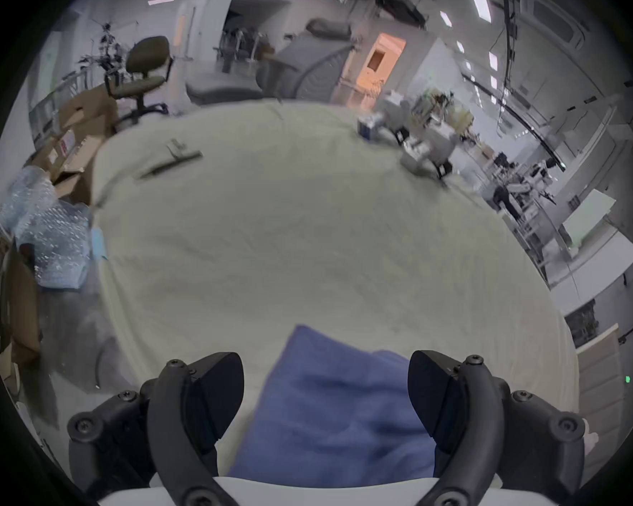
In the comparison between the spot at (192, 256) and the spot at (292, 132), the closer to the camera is the spot at (192, 256).
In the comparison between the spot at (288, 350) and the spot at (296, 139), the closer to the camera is the spot at (288, 350).
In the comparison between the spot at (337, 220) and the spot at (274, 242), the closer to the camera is the spot at (274, 242).
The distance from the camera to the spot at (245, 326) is 17 centimetres.
